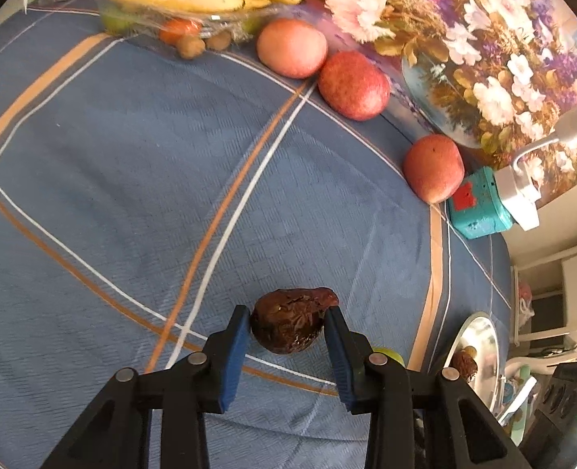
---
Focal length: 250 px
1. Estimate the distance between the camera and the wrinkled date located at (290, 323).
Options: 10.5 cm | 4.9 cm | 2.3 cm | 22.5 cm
10.5 cm
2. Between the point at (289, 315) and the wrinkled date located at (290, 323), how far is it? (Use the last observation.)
0.4 cm
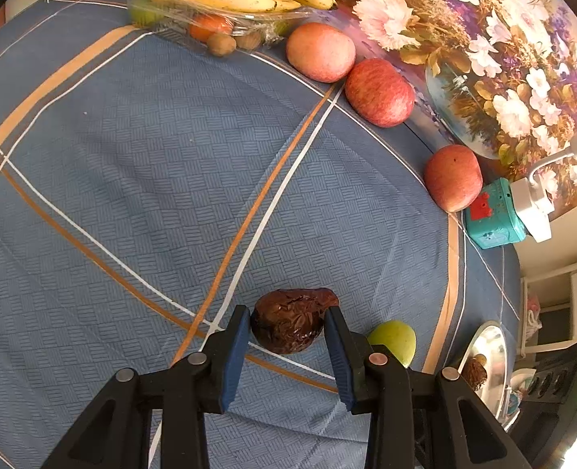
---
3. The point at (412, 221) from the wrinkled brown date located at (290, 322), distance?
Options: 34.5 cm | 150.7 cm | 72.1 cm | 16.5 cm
16.5 cm
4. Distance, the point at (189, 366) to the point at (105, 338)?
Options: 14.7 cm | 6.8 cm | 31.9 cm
6.8 cm
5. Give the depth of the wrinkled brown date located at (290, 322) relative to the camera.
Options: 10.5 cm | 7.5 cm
10.5 cm
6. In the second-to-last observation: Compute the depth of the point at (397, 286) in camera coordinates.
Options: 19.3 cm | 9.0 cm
19.3 cm
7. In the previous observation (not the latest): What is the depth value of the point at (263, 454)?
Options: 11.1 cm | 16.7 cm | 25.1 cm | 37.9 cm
11.1 cm
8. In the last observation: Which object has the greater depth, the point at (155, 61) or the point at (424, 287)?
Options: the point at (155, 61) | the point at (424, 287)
the point at (424, 287)
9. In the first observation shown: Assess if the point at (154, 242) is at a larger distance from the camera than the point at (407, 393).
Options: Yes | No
Yes
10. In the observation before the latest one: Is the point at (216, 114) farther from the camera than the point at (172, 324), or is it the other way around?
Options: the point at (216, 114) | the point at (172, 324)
the point at (216, 114)
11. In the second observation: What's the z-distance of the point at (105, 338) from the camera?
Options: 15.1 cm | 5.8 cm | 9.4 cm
9.4 cm
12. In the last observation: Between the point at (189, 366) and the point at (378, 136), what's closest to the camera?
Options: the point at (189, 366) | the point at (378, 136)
the point at (189, 366)
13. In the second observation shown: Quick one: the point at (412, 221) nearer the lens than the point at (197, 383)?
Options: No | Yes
No
